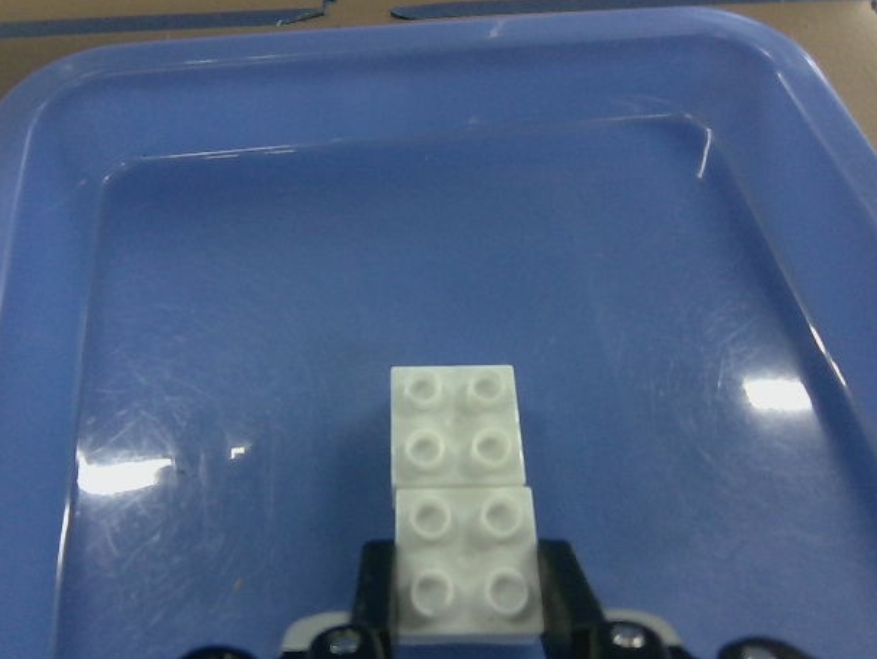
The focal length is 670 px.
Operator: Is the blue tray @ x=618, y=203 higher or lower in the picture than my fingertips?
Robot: higher
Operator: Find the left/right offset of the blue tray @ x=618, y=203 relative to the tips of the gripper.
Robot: right 5.7 cm
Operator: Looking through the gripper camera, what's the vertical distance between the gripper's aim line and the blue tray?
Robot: up 9.6 cm
